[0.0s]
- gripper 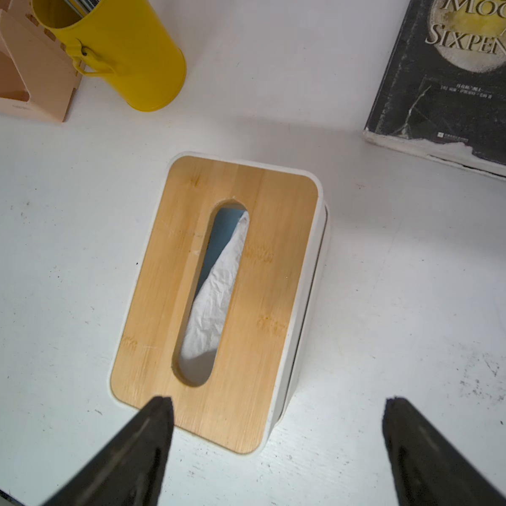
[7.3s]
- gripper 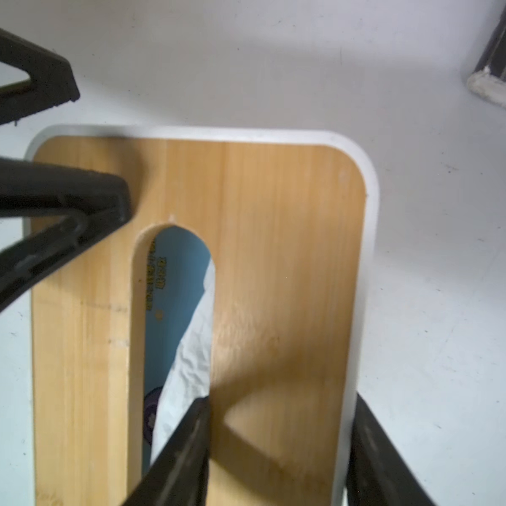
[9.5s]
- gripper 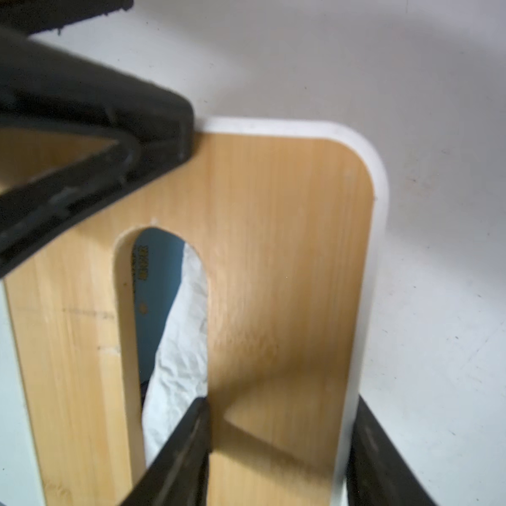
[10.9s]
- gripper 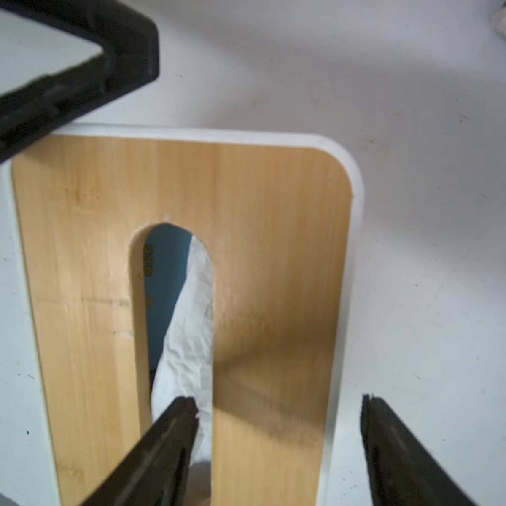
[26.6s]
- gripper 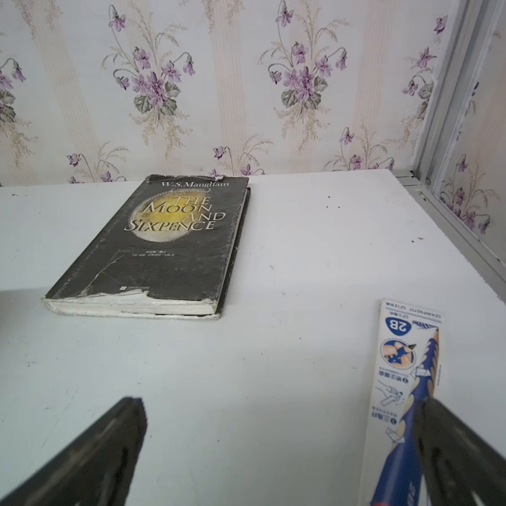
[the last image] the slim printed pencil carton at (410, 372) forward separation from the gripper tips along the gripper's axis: 73 mm
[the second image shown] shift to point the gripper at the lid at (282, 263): right 2 mm; up 48 mm
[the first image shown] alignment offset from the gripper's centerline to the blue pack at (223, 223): left 39 mm; up 12 mm
